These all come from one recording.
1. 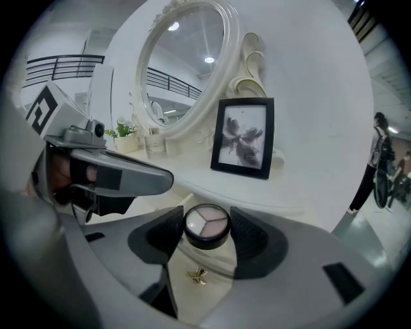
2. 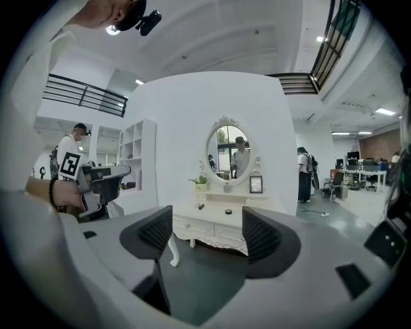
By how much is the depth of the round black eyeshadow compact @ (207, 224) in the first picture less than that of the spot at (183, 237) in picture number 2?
25.6 inches

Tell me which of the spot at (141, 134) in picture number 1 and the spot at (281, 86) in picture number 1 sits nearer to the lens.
The spot at (281, 86) in picture number 1

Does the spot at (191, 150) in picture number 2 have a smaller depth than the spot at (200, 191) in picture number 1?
Nope

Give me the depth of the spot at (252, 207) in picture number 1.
4.4 inches

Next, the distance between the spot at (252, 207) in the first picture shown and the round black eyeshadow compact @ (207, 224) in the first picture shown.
2.5 inches

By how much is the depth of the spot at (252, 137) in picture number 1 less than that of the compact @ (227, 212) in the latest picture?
20.8 inches

